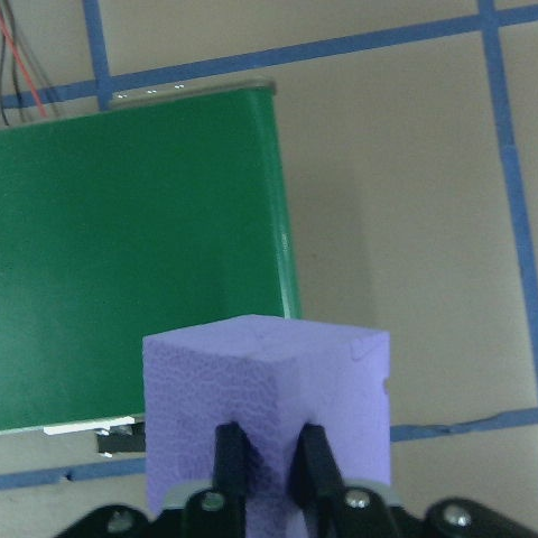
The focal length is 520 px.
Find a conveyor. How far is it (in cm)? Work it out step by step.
Pixel: (72, 269)
Edge pixels: (54, 123), (90, 421)
Span in pixels = sqrt((90 - 54)**2 + (421 - 123)**2) = 300 px
True span ~ 15.4 cm
Depth = focal length * true span / span in pixels = 520 * 15.4 / 300 = 26.7 cm
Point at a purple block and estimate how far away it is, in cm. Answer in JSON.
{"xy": [268, 415], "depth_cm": 14.0}
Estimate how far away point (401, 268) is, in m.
0.322
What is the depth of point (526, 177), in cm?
31.9
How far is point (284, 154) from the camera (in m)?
0.320
